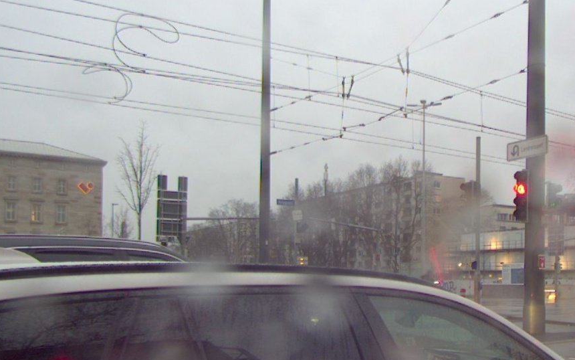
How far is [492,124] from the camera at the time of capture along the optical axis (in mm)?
14932

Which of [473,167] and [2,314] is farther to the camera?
[473,167]

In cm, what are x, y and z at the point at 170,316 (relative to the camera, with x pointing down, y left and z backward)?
(42, 37, -212)

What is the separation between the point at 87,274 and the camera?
204cm

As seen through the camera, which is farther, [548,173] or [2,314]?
[548,173]

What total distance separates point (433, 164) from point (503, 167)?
160 centimetres

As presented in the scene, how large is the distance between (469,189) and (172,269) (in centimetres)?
1436

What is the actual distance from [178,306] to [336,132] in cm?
1985

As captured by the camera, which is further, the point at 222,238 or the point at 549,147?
the point at 549,147

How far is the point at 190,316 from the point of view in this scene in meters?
2.18

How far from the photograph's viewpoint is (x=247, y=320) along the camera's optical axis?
2.20m

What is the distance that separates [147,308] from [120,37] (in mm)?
767

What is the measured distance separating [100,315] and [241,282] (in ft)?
1.48

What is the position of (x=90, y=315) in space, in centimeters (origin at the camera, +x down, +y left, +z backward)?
(40, 61, -205)

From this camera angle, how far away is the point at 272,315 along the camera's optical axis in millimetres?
2281

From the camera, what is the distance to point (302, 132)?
23.6 meters

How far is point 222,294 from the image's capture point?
7.22 ft

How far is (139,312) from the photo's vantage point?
2.08 meters

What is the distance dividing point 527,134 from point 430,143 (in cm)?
216

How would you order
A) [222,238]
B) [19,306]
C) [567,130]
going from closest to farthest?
[19,306]
[222,238]
[567,130]

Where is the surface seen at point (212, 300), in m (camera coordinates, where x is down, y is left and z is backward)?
(0.39, 0.25, -2.20)

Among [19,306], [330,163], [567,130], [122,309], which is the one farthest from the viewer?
[330,163]

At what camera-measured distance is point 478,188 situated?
15044 mm
